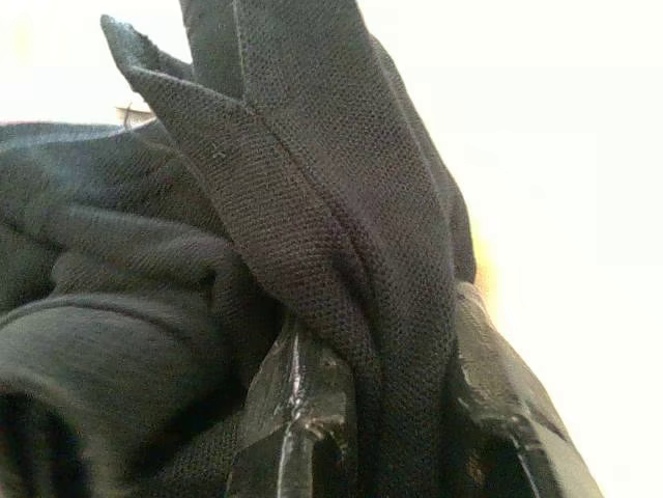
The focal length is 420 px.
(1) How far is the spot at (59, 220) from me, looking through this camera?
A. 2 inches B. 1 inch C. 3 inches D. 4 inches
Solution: D. 4 inches
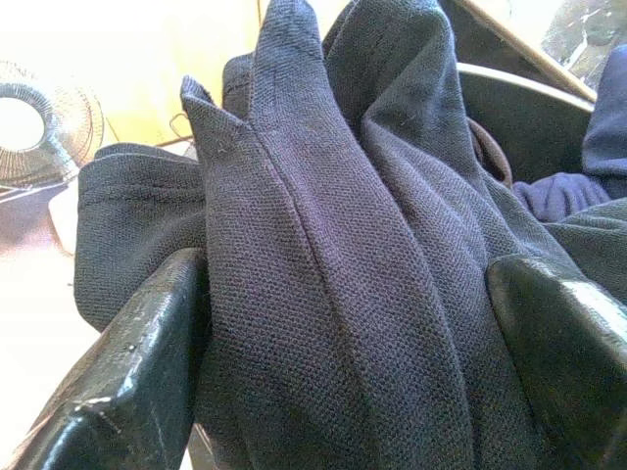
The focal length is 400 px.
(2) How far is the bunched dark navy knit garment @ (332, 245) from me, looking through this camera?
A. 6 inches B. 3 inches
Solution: B. 3 inches
